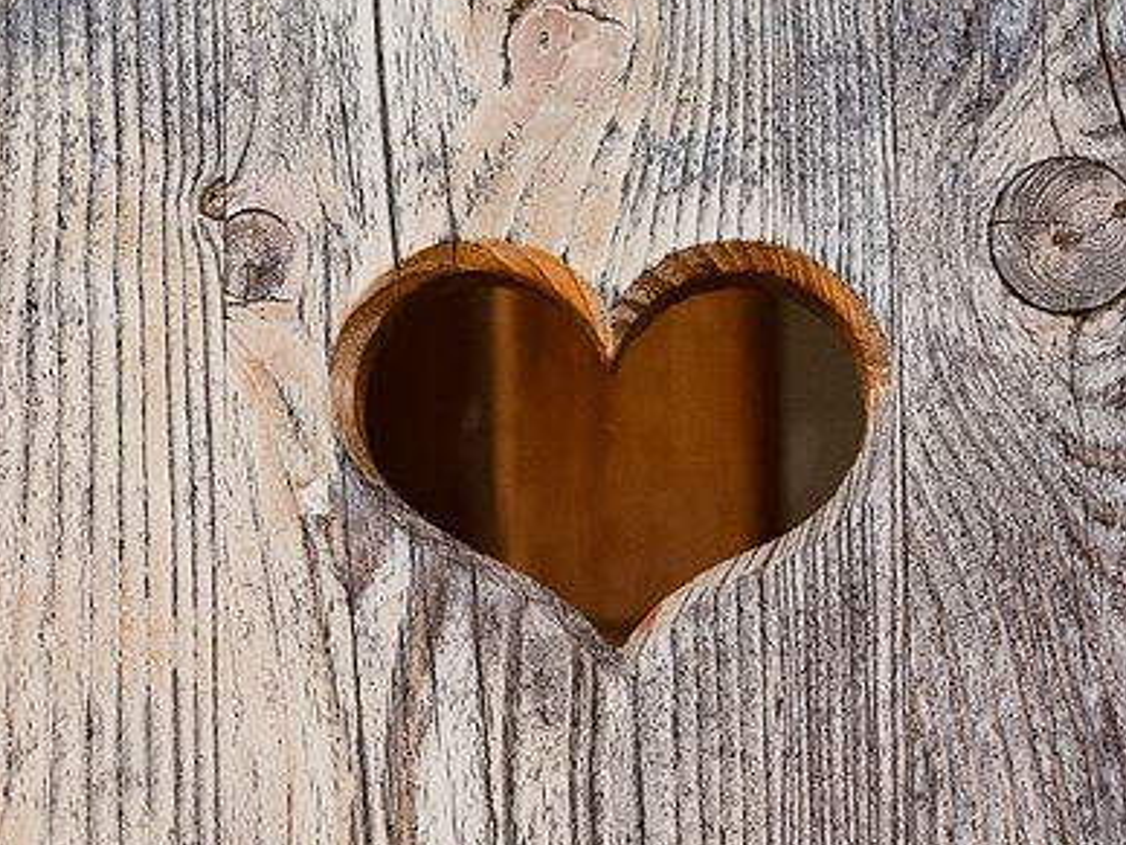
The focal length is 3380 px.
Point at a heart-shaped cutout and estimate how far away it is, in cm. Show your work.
Position in the image: (610, 410)
Edge pixels: (343, 410), (866, 410)
Apparent span = 866 − 343 = 523 px
True span ≈ 8.8 cm
Depth = focal length × true span / apparent span = 3380 × 8.8 / 523 = 56.9 cm
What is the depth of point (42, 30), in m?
0.468
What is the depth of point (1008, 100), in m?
0.465
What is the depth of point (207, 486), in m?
0.466
